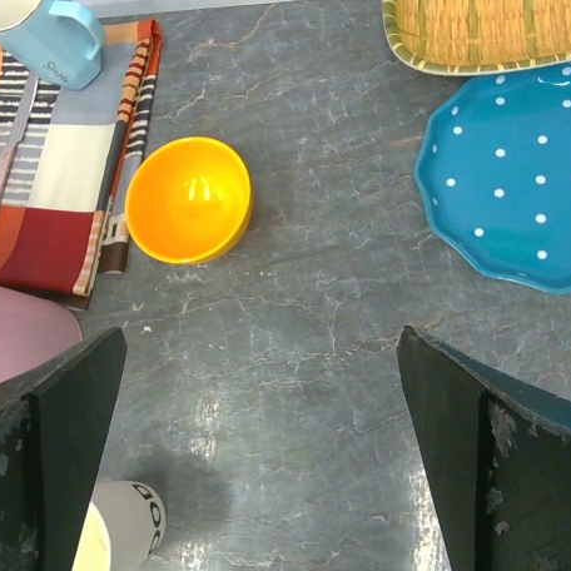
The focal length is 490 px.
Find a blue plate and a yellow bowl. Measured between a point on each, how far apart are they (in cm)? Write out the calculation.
Blue plate: pixel (542, 169), depth ≈ 39.0 cm
Yellow bowl: pixel (189, 194), depth ≈ 44.2 cm
Difference in the image plane ≈ 29.1 cm
Depth difference = 44.2 - 39.0 = 5.2 cm
Distance = √(difference in the image plane² + depth difference²) = √(29.1² + 5.2²) = 29.6 cm
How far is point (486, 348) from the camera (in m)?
0.38
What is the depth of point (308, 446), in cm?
39.0
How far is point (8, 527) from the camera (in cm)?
8.3
